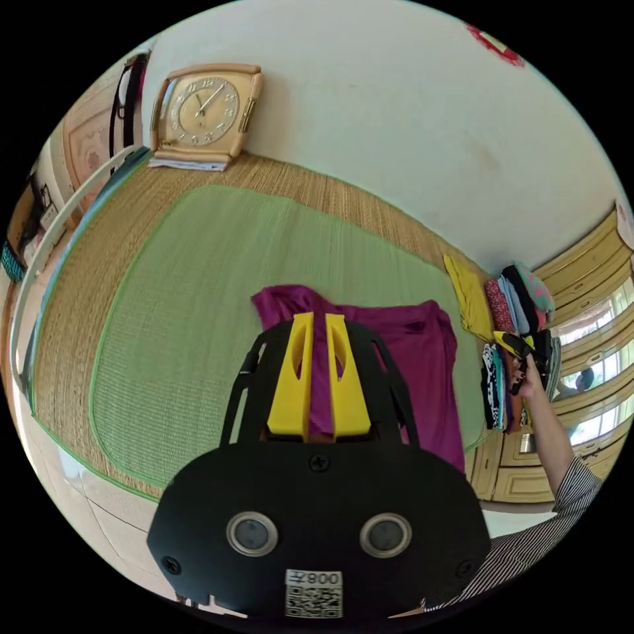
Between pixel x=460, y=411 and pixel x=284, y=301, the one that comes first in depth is pixel x=284, y=301.
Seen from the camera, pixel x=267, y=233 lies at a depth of thirty-nine centimetres.
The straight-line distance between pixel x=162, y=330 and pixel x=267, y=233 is thirty centimetres.
